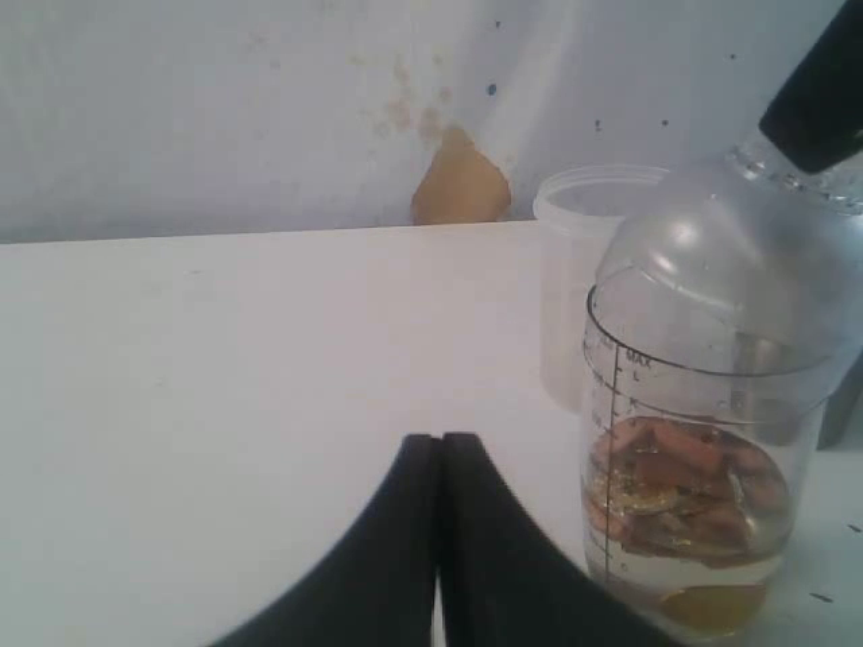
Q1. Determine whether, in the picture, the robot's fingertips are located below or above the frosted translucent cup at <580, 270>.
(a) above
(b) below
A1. (b) below

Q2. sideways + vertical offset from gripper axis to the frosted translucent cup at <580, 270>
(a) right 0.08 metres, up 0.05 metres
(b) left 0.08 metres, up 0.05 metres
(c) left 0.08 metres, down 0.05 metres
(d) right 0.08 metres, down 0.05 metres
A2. (d) right 0.08 metres, down 0.05 metres

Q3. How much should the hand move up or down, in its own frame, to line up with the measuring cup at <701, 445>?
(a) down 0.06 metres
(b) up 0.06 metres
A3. (a) down 0.06 metres

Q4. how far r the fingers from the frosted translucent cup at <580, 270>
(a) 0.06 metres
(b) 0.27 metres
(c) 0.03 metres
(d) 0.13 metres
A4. (b) 0.27 metres

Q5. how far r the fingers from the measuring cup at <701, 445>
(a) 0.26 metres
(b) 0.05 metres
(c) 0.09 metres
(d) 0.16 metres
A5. (d) 0.16 metres

